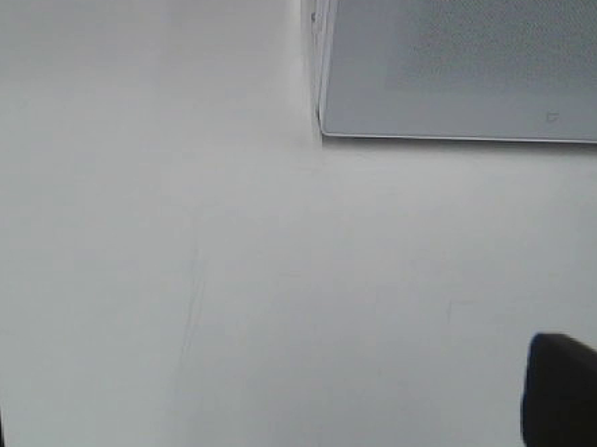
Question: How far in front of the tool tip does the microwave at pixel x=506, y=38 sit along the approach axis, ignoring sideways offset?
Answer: 0.384 m

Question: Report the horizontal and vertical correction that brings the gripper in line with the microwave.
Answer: 0.175 m right, 0.032 m up

